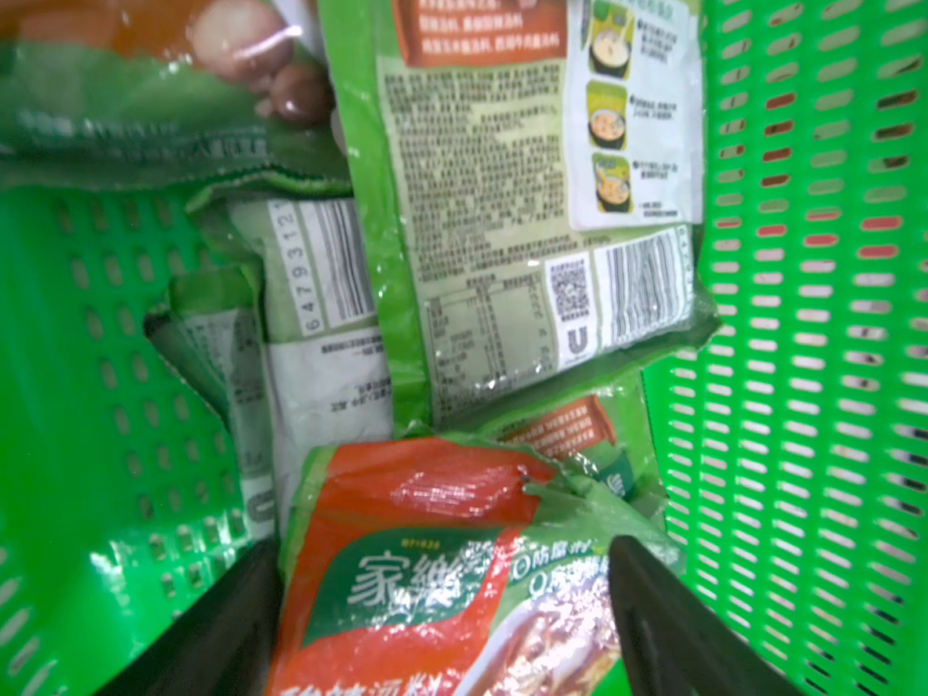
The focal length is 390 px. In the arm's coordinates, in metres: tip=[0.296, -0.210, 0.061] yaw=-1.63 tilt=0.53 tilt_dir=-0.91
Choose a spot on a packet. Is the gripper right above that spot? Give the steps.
Packet: pixel (446, 547)
Going straight down, the gripper lands at: (445, 559)
Gap right in the picture ≈ -0.002 m
Gap up in the picture ≈ 0.007 m
Picture right, in the arm's axes = (cos(yaw), sin(yaw)) = (cos(-1.63), sin(-1.63)) = (-0.059, -0.998)
Picture up, in the arm's axes = (-sin(yaw), cos(yaw)) = (0.998, -0.059)
Move = gap right × picture right + gap up × picture up = -0.002 × (-0.059, -0.998) + 0.007 × (0.998, -0.059) = (0.007, 0.002) m
Target = tip + move = (0.296, -0.210) + (0.007, 0.002) = (0.303, -0.208) m
Distance to move = √(0.007² + 0.002²) = 0.007 m
Lined up (within 0.02 m)? 0.007 < 0.02, so yes
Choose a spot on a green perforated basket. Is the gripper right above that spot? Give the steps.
Green perforated basket: pixel (833, 426)
Going straight down, the gripper lands at: (445, 559)
Gap right in the picture ≈ 0.126 m
Gap up in the picture ≈ 0.020 m
Picture right, in the arm's axes = (cos(yaw), sin(yaw)) = (cos(-1.63), sin(-1.63)) = (-0.059, -0.998)
Picture up, in the arm's axes = (-sin(yaw), cos(yaw)) = (0.998, -0.059)
Move = gap right × picture right + gap up × picture up = 0.126 × (-0.059, -0.998) + 0.020 × (0.998, -0.059) = (0.013, -0.127) m
Target = tip + move = (0.296, -0.210) + (0.013, -0.127) = (0.309, -0.337) m
Distance to move = √(0.013² + (-0.127)²) = 0.128 m
Lined up (within 0.02 m)? 0.128 ≥ 0.02, so no
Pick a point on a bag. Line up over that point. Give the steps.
Bag: pixel (87, 93)
Going straight down, the gripper lands at: (445, 559)
Gap right in the picture ≈ -0.065 m
Gap up in the picture ≈ 0.095 m
Picture right, in the arm's axes = (cos(yaw), sin(yaw)) = (cos(-1.63), sin(-1.63)) = (-0.059, -0.998)
Picture up, in the arm's axes = (-sin(yaw), cos(yaw)) = (0.998, -0.059)
Move = gap right × picture right + gap up × picture up = -0.065 × (-0.059, -0.998) + 0.095 × (0.998, -0.059) = (0.099, 0.059) m
Target = tip + move = (0.296, -0.210) + (0.099, 0.059) = (0.395, -0.151) m
Distance to move = √(0.099² + 0.059²) = 0.115 m
Lined up already (within 0.02 m)? 0.115 ≥ 0.02, so no
